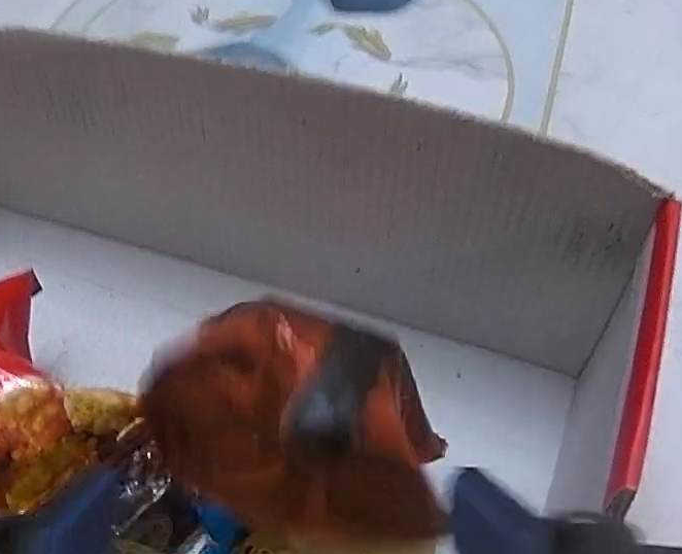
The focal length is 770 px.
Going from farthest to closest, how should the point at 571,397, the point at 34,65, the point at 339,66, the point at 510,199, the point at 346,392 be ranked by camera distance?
1. the point at 339,66
2. the point at 571,397
3. the point at 34,65
4. the point at 510,199
5. the point at 346,392

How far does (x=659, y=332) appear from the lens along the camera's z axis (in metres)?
0.18

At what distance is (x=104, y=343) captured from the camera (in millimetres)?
298

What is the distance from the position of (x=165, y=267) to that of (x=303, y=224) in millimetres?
74

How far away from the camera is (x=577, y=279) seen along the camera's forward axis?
0.813 ft

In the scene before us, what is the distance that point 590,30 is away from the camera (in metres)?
0.42

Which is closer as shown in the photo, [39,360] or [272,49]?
[39,360]

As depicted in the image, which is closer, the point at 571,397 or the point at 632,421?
the point at 632,421

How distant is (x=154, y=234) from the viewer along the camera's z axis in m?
0.31

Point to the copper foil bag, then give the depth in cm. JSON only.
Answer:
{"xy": [292, 425], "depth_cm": 13.3}

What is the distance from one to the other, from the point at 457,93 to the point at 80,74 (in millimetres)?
204

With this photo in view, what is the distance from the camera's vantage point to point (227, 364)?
13.9 cm

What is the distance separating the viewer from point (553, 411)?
0.924 ft

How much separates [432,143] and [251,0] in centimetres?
25.5

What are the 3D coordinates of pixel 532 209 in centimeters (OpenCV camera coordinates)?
(5.9, -2.1, 23.3)

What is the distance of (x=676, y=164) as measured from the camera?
14.26 inches

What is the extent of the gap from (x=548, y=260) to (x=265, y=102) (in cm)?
10.5

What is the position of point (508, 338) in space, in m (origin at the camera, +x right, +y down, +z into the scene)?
(0.064, 0.023, 0.286)
